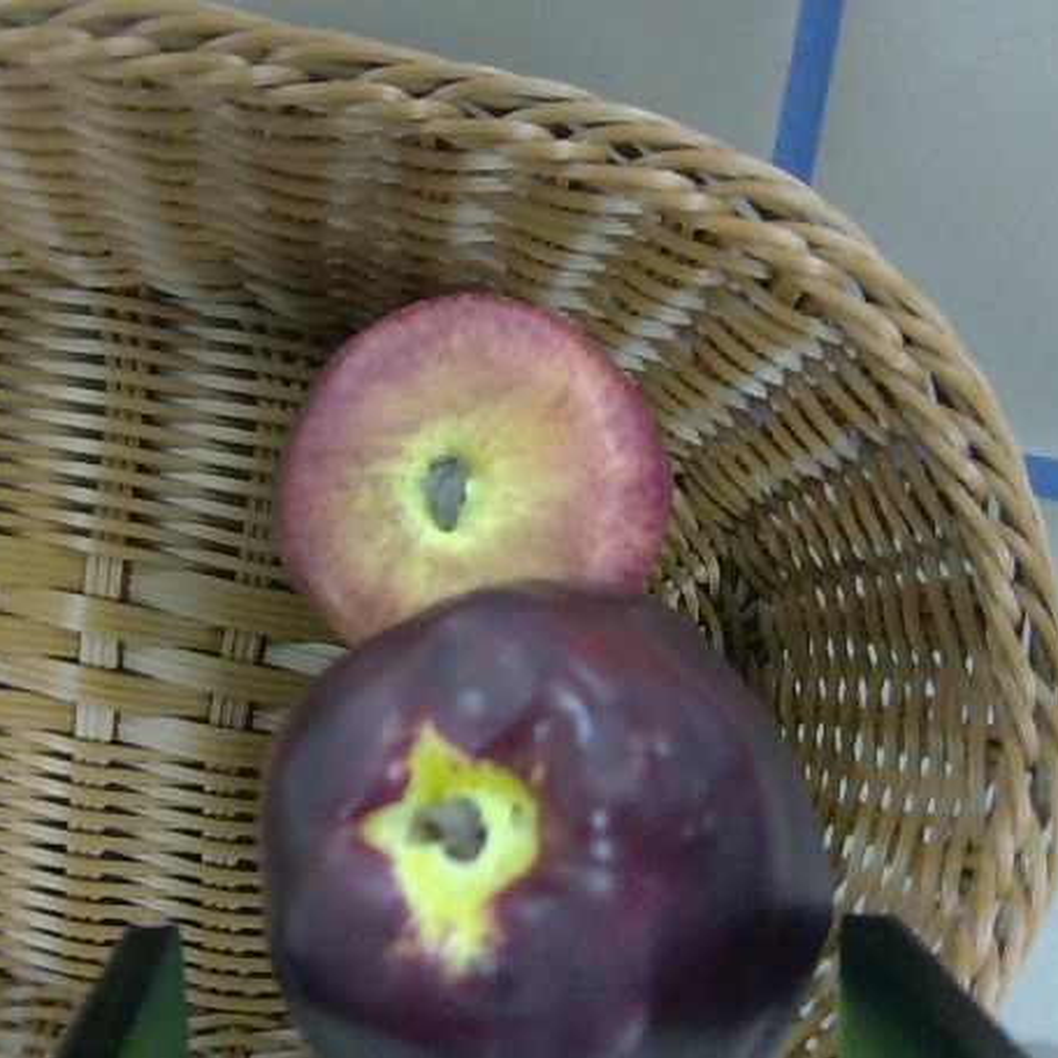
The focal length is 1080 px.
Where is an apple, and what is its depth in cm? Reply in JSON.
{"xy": [546, 864], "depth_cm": 14.3}
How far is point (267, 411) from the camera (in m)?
0.247
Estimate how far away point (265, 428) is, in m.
0.248
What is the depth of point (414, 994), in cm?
14.4
